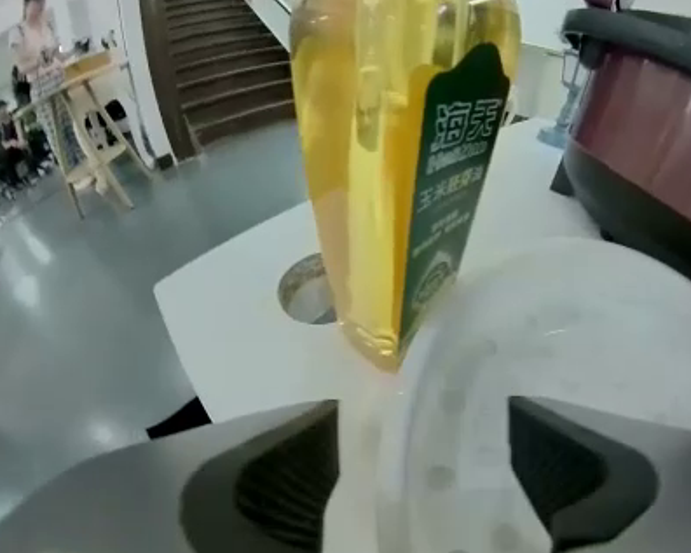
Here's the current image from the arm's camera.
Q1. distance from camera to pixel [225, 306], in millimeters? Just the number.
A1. 174

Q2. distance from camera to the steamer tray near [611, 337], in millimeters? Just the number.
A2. 107

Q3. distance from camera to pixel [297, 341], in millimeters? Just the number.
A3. 148

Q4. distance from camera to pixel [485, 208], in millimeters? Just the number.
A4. 217

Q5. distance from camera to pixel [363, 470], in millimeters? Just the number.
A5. 99

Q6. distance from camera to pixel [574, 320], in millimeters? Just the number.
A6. 120

